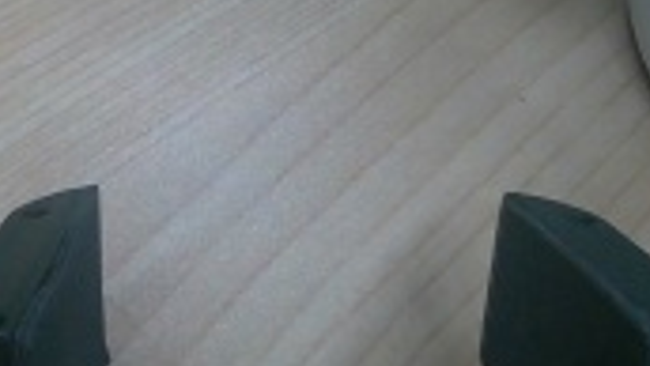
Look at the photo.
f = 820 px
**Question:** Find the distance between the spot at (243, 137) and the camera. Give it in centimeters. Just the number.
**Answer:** 12.9

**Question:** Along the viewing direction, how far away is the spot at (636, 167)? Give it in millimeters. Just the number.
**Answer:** 144

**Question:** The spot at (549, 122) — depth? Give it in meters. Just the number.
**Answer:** 0.145

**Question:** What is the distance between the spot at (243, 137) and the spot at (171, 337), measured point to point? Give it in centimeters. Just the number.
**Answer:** 3.6

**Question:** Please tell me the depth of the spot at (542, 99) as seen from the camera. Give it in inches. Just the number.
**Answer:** 5.8

